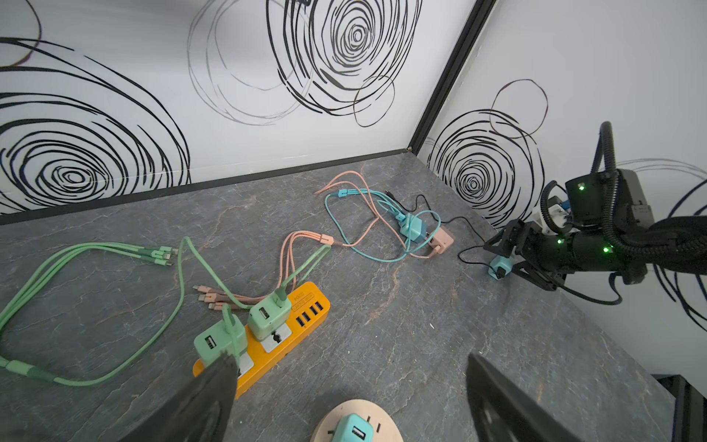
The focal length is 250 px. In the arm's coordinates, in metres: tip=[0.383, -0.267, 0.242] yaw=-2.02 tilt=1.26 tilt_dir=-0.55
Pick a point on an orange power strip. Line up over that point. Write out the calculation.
Orange power strip: pixel (295, 332)
Spot straight below the gripper: below the picture
Gap right in the picture ≈ -0.006 m
Gap up in the picture ≈ 0.094 m
Picture right, in the arm's axes = (cos(yaw), sin(yaw)) = (cos(-2.02), sin(-2.02)) = (-0.434, -0.901)
Picture up, in the arm's axes = (-sin(yaw), cos(yaw)) = (0.901, -0.434)
Move = gap right * picture right + gap up * picture up = -0.006 * (-0.434, -0.901) + 0.094 * (0.901, -0.434) = (0.087, -0.035) m
Goal = tip + move = (0.383, -0.267) + (0.087, -0.035) = (0.470, -0.302) m
Length of the move = sqrt(0.087^2 + (-0.035)^2) = 0.094 m
Lined up already (within 0.02 m)? 0.094 >= 0.02, so no
